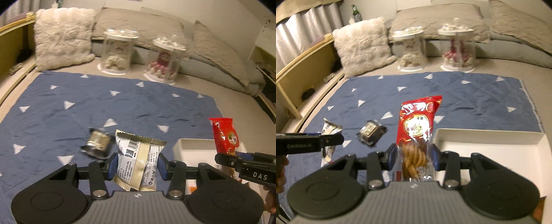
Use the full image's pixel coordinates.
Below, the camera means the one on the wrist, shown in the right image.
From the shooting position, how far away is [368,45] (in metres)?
0.660

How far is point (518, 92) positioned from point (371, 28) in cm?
86.5

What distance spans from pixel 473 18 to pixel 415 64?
538 millimetres

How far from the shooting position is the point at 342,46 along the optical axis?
618 millimetres

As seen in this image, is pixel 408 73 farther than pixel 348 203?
Yes

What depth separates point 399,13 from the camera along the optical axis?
0.807 metres

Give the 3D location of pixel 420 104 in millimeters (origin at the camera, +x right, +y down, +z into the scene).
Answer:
(8, -15, 149)

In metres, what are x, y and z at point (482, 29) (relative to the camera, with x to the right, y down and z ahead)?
(0.433, -0.561, 0.585)

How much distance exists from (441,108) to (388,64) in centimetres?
56.7

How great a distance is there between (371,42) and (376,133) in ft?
1.999

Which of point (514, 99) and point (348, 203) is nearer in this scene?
point (348, 203)

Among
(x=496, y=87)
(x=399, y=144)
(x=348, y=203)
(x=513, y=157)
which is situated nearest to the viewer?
(x=348, y=203)

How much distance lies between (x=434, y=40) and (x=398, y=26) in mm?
276

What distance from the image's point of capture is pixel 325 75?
0.826 metres

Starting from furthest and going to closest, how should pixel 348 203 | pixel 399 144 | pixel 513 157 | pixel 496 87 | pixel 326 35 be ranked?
1. pixel 326 35
2. pixel 496 87
3. pixel 513 157
4. pixel 399 144
5. pixel 348 203

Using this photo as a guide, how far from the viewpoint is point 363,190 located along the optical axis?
52 millimetres

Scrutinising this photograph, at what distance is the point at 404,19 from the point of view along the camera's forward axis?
0.718 meters

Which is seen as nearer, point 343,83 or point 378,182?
point 378,182

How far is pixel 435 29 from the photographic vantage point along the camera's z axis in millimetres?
664

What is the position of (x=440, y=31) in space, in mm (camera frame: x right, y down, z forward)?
(127, -410, 507)

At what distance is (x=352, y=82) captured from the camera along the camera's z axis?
0.656 meters

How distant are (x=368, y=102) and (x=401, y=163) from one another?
45.5 centimetres

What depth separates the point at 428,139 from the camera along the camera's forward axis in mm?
128
